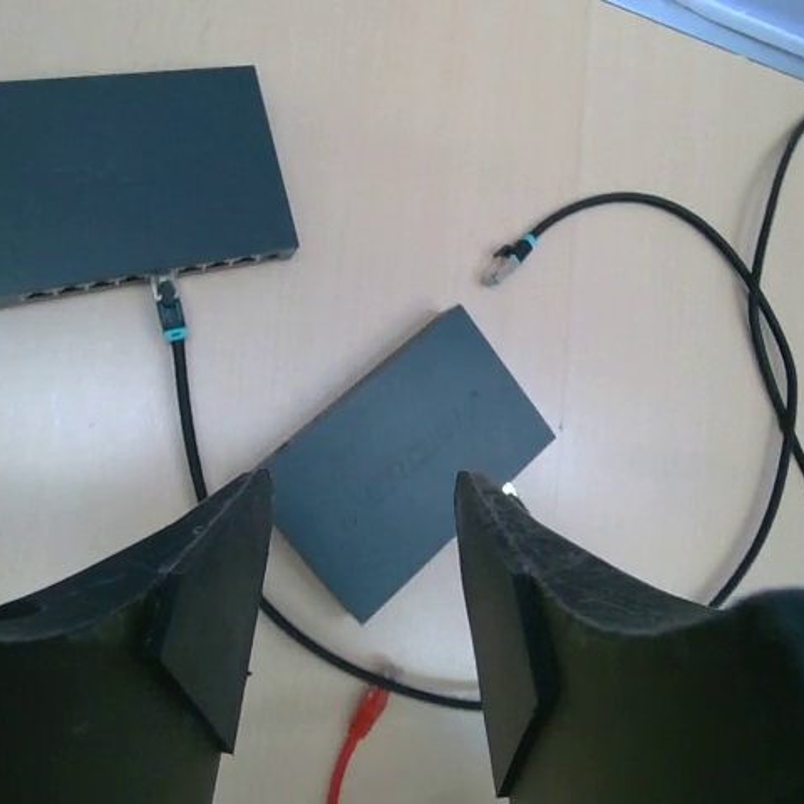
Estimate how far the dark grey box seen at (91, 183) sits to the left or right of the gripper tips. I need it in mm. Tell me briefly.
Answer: 139 mm left or so.
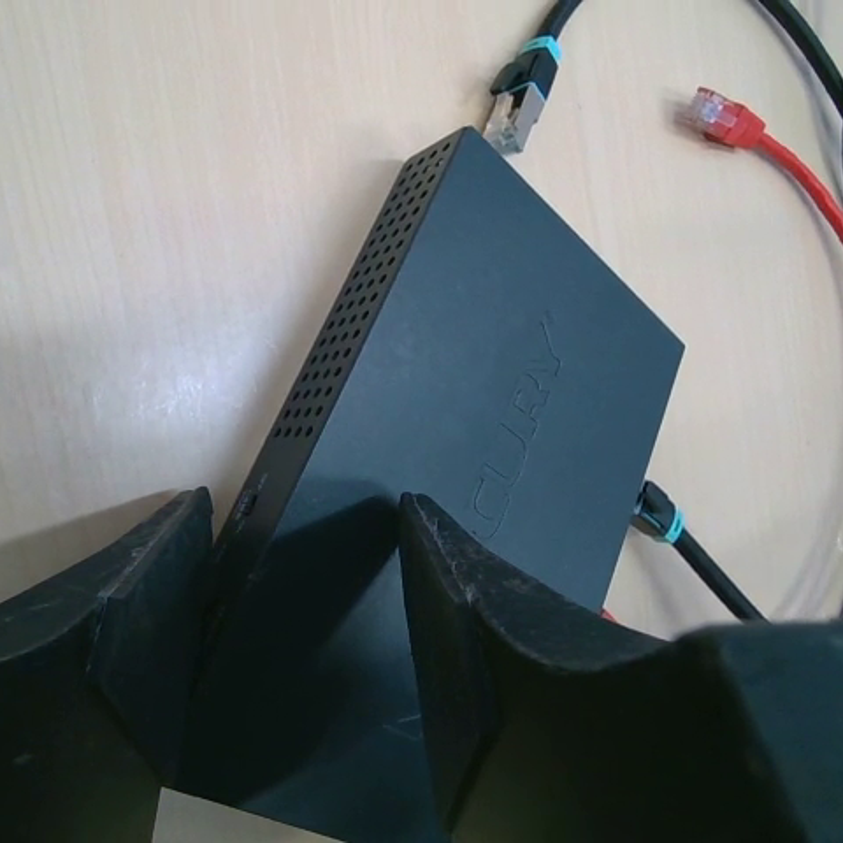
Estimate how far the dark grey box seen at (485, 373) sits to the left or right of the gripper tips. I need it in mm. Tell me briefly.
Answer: 42 mm right or so.
